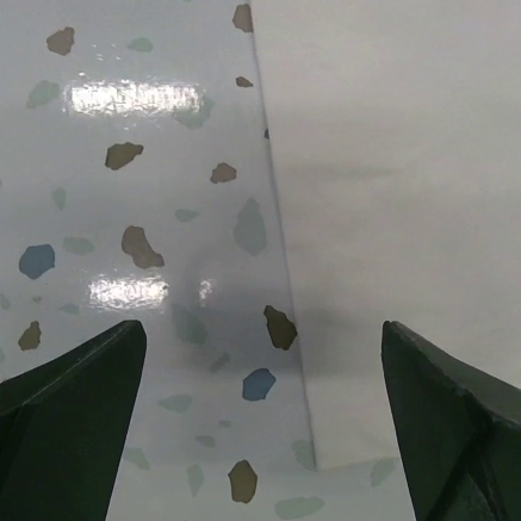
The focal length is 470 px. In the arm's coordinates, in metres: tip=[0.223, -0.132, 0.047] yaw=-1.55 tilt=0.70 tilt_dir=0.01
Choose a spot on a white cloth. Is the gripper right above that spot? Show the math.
White cloth: pixel (463, 111)
Where the gripper would land: (264, 303)
Error right in the picture ≈ 0.075 m
Error up in the picture ≈ 0.073 m
Picture right, in the arm's axes = (cos(yaw), sin(yaw)) = (cos(-1.55), sin(-1.55)) = (0.021, -1.000)
Picture up, in the arm's axes = (-sin(yaw), cos(yaw)) = (1.000, 0.021)
Move = error right × picture right + error up × picture up = 0.075 × (0.021, -1.000) + 0.073 × (1.000, 0.021) = (0.075, -0.073) m
Target = tip + move = (0.223, -0.132) + (0.075, -0.073) = (0.298, -0.205) m
Distance to move = √(0.075² + (-0.073)²) = 0.105 m
Lined up (within 0.02 m)? 0.105 ≥ 0.02, so no
